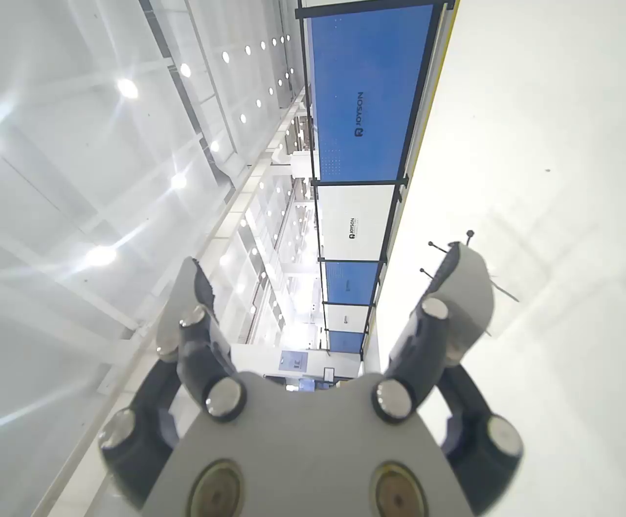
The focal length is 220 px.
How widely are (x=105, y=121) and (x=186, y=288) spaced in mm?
3629

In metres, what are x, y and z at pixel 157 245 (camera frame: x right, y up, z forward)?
(-2.519, -0.042, 3.223)

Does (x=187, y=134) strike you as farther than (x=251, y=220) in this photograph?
No

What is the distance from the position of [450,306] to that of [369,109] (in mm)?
1461

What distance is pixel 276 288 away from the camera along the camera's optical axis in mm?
5641

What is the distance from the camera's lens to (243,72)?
427.8 cm

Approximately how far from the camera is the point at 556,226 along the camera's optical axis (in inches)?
6.17

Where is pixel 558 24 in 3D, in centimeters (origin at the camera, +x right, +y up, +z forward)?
(16.1, 15.2, 15.0)

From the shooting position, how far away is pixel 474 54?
0.249 metres

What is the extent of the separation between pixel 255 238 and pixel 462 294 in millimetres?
5099

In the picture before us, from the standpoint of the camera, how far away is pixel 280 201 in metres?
5.518

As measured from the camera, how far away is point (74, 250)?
2357 millimetres

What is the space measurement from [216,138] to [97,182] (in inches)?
79.50

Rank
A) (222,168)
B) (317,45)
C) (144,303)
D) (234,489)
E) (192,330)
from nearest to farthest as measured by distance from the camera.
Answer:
1. (234,489)
2. (192,330)
3. (317,45)
4. (144,303)
5. (222,168)

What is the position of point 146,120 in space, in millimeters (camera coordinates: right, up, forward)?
(-2344, 1588, 2827)

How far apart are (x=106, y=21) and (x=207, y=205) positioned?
7.887ft

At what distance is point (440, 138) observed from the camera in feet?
1.127

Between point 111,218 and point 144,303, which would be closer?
point 111,218

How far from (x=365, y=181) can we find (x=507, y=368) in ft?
5.532

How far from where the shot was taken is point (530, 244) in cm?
17.8

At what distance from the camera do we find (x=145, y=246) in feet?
10.089

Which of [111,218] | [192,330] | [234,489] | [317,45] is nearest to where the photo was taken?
[234,489]

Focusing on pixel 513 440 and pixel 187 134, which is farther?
pixel 187 134
